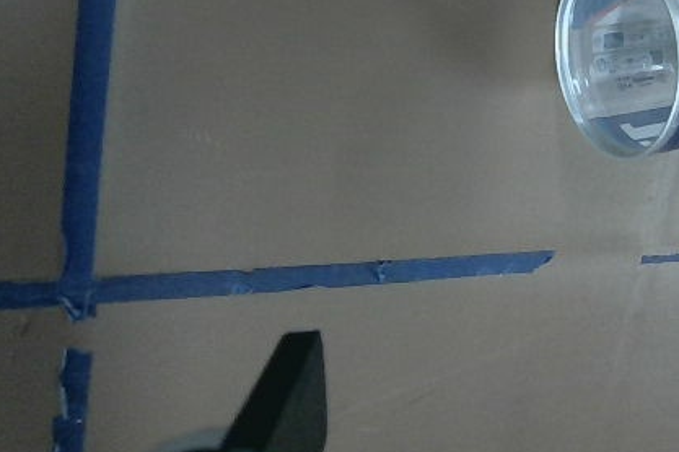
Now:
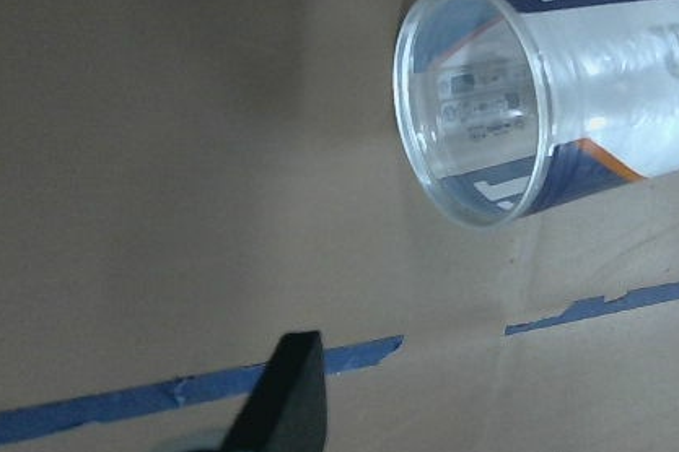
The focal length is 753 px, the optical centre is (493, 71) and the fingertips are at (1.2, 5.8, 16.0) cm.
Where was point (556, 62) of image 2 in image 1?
out of view
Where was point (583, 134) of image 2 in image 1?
out of view
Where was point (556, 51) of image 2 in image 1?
out of view
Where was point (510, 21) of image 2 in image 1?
out of view
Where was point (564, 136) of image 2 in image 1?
out of view
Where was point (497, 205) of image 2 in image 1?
[638, 143]
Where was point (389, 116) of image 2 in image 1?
[551, 64]
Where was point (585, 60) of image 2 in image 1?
out of view
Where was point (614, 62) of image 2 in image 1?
out of view
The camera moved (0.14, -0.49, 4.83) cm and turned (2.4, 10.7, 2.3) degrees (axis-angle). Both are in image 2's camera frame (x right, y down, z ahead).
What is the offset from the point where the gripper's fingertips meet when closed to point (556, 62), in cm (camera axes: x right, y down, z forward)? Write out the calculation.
Match in image 1: out of view, so can't triangulate
Estimated depth ≈ 20.7 cm
Right of the camera = (x - centre x) * depth / focal length = (556 - 493) * 20.7 / 753 = 1.7 cm
Down from the camera = (y - centre y) * depth / focal length = (62 - 71) * 20.7 / 753 = -0.2 cm
From the fingertips = (right, down, depth) - fingertips = (1.7, -0.2, 20.7) - (1.2, 5.8, 16.0) = (0.5, -6.0, 4.7) cm
Between the fingers? no
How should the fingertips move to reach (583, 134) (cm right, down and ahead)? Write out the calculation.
Match in image 1: out of view, so can't triangulate
Estimated depth ≈ 21.2 cm
Right of the camera = (x - centre x) * depth / focal length = (583 - 493) * 21.2 / 753 = 2.5 cm
Down from the camera = (y - centre y) * depth / focal length = (134 - 71) * 21.2 / 753 = 1.8 cm
From the fingertips = (right, down, depth) - fingertips = (2.5, 1.8, 21.2) - (1.2, 5.8, 16.0) = (1.3, -4.0, 5.2) cm
Between the fingers? no
